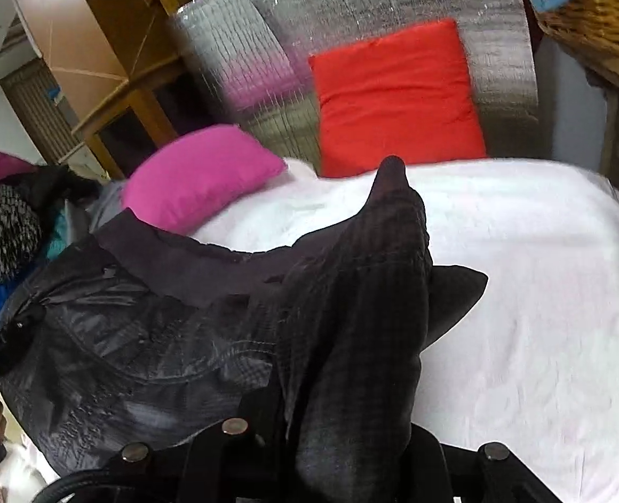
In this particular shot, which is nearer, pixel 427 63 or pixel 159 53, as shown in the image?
pixel 427 63

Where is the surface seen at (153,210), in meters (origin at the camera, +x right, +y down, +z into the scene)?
(-0.321, -0.089, 0.620)

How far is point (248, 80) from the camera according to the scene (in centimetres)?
92.4

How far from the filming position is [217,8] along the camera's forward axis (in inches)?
29.37

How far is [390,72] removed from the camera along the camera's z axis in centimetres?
68.7

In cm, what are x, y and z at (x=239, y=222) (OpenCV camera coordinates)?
(-14.6, -6.1, 67.8)

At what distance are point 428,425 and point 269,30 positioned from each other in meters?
0.981

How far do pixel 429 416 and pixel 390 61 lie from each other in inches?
29.54

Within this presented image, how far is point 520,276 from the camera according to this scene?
361 mm

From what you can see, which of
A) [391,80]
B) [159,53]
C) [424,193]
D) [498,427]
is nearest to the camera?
[498,427]

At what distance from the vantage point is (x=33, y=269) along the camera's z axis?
674mm

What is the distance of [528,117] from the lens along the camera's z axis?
2.236 feet

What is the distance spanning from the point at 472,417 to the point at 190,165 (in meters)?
0.661

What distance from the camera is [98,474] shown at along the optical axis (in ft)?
0.173

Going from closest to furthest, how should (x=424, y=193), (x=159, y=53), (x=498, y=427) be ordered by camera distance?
(x=498, y=427) < (x=424, y=193) < (x=159, y=53)

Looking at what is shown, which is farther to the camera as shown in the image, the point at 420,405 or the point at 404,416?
the point at 420,405

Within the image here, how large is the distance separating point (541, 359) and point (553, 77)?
77.4 cm

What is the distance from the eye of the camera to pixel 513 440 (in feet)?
0.758

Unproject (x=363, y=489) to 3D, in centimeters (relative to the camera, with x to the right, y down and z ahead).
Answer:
(1.3, 5.8, 6.3)

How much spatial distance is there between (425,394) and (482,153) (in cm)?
56.5

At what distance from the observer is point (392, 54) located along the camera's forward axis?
0.680 meters

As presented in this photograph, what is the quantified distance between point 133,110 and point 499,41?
1.055m

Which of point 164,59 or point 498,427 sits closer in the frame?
point 498,427
